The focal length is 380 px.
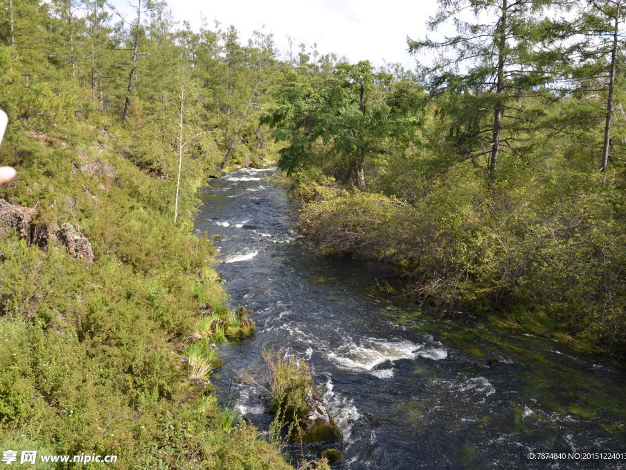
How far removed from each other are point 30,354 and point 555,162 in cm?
1912

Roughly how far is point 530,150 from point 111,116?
26.2 metres

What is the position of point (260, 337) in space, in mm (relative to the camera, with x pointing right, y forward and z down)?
(-1500, 11095, 2950)

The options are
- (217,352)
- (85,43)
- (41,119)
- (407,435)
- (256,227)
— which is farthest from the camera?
(85,43)

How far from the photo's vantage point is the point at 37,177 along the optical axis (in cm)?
1156

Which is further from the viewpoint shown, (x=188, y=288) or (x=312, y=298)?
(x=312, y=298)

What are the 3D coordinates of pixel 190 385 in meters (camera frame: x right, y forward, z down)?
(-2.53, 8.02, 3.11)

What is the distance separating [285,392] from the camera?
7976 millimetres

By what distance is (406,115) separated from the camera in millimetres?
23258

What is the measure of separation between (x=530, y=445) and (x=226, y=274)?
1165 cm

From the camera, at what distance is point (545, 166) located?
54.2 ft

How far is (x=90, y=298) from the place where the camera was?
28.7 ft

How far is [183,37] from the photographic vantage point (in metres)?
58.2

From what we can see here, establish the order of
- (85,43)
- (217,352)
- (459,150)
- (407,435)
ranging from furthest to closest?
(85,43) → (459,150) → (217,352) → (407,435)

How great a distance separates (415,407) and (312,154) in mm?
19878

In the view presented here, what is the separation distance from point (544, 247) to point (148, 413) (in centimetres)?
1138

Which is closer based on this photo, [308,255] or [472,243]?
[472,243]

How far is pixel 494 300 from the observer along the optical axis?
12.8 metres

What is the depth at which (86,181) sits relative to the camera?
1369 centimetres

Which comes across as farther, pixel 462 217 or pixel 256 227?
pixel 256 227

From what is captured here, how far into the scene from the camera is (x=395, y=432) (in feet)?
24.9

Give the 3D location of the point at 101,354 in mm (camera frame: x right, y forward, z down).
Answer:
(-4033, 7440, 2282)

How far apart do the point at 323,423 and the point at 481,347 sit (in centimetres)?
569
